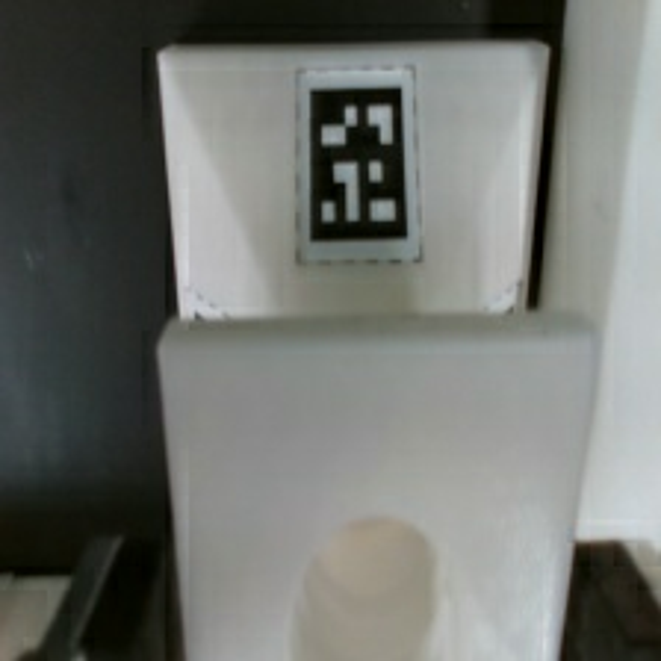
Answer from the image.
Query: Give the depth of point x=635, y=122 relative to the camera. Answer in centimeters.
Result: 8.7 centimeters
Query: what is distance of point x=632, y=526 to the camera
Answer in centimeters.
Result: 10.5 centimeters
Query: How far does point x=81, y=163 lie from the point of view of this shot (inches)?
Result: 4.5 inches
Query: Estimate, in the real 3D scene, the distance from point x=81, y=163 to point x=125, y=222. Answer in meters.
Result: 0.012 meters
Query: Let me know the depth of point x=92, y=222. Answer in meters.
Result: 0.118 meters
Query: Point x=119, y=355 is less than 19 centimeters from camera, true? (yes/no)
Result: yes
